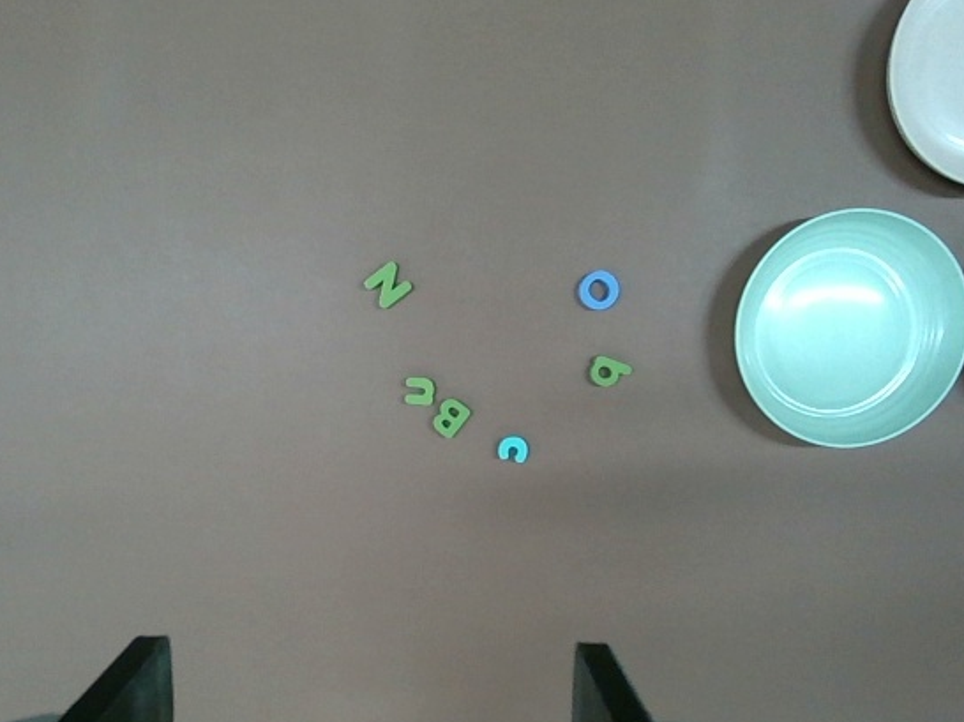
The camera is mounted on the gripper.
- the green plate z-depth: 585 millimeters
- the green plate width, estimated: 198 millimeters
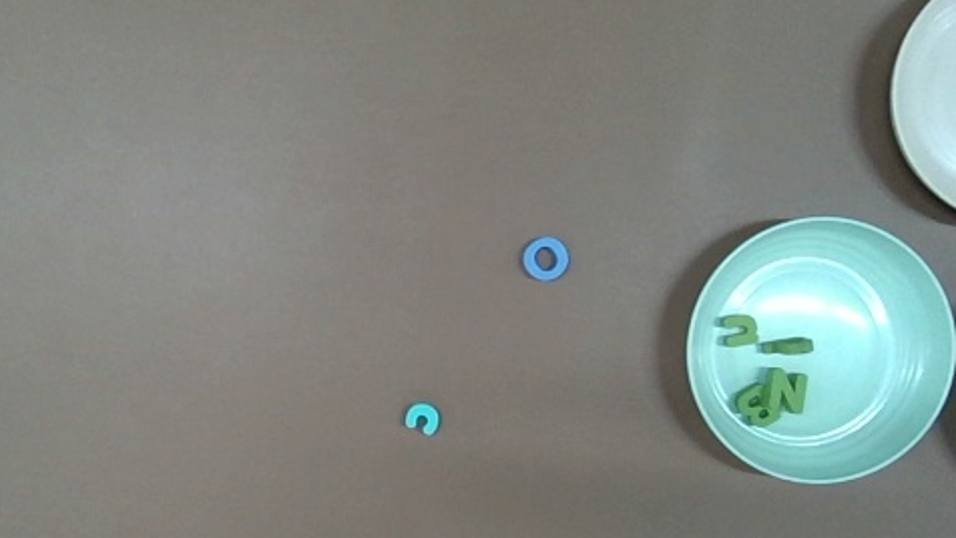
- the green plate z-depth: 588 millimeters
